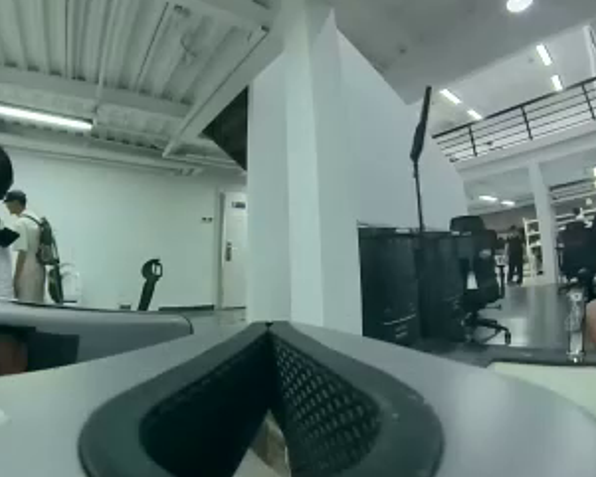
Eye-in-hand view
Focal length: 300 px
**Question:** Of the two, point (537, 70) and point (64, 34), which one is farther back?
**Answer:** Point (537, 70).

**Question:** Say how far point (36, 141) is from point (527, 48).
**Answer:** Around 9.43 m.

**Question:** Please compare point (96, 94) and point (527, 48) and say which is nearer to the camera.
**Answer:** Point (96, 94).

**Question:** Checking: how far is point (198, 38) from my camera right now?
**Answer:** Around 1.99 m.

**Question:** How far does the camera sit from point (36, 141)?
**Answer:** Around 2.99 m.

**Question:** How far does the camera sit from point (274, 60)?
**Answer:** Around 2.10 m.

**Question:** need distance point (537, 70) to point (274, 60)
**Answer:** Around 6.73 m.

